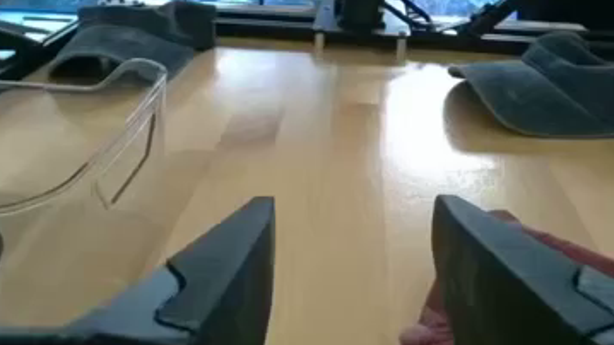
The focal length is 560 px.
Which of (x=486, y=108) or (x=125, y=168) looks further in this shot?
(x=486, y=108)

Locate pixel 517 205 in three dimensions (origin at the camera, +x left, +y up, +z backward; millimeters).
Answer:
(-155, -24, -412)

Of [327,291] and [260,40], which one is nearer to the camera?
[327,291]

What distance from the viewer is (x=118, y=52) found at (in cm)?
58.8

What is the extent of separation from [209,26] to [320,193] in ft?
1.179

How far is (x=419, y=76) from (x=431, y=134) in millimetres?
150

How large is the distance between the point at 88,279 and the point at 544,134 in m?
0.405

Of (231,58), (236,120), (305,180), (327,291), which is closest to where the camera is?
(327,291)

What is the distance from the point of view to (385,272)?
34.5 centimetres

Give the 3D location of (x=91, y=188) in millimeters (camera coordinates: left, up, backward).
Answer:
(161, -12, -414)

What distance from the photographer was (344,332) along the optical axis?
0.304 metres

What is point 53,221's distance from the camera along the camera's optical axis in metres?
0.379

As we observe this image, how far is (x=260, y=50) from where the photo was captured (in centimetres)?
70.0

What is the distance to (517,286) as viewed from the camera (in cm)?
7.3

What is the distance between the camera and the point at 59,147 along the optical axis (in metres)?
0.466

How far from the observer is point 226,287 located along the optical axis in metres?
0.069

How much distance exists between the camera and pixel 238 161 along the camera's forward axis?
456 mm

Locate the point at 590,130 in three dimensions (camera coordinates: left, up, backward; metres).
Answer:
(-0.265, 0.040, -0.514)

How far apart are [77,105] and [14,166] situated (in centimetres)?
11.9

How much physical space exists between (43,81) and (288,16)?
0.338 metres

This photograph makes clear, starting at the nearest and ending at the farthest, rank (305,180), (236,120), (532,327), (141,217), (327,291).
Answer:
(532,327)
(327,291)
(141,217)
(305,180)
(236,120)

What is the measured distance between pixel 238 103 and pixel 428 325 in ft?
1.057

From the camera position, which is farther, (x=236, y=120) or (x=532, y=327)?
(x=236, y=120)
